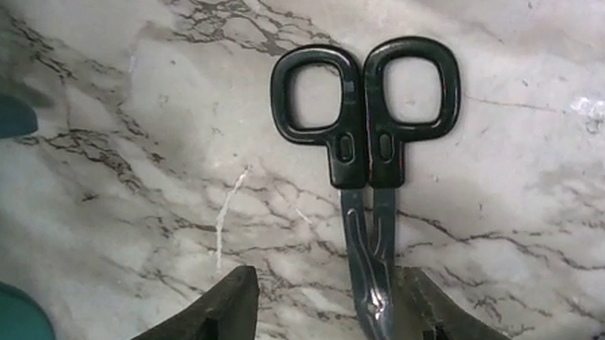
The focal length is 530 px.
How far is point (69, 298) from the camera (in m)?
0.224
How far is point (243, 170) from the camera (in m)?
0.191
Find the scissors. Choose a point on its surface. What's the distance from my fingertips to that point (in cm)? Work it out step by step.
Where the fingertips would meet: pixel (324, 274), depth ≈ 14.9 cm
Scissors: pixel (365, 142), depth ≈ 17.8 cm
Ahead = object depth − fingertip depth = 17.8 − 14.9 = 2.9 cm
Right of the fingertips ≈ 1.2 cm
Down from the fingertips ≈ -4.0 cm
Distance = √(ahead² + right² + down²) = √(2.9² + 1.2² + (-4.0)²) = 5.1 cm
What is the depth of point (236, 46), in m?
0.180
